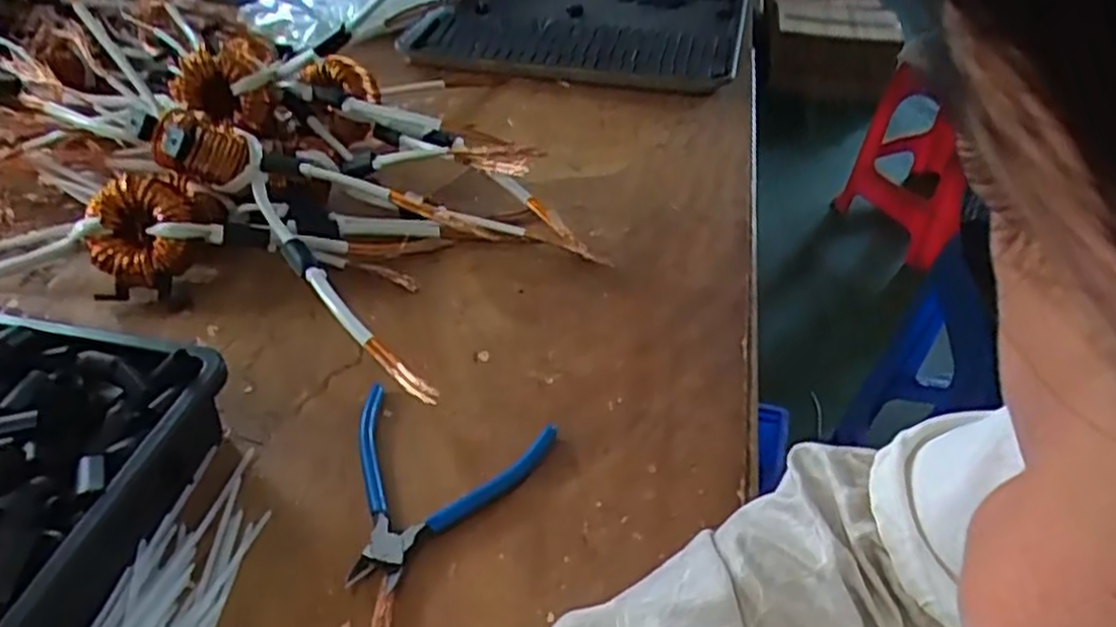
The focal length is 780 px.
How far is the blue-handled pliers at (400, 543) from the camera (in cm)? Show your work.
Edge pixels: (358, 441), (556, 441)
Actual span parallel to the image plane ~ 11.8 cm
Span in pixels = 556 - 358 = 198 px
Depth = focal length * actual span / span in pixels = 780 * 11.8 / 198 = 46.5 cm
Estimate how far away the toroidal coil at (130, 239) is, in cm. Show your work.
Edge pixels: (141, 174), (141, 286)
Actual span parallel to the image plane ~ 8.4 cm
Span in pixels = 286 - 174 = 112 px
Depth = focal length * actual span / span in pixels = 780 * 8.4 / 112 = 58.5 cm
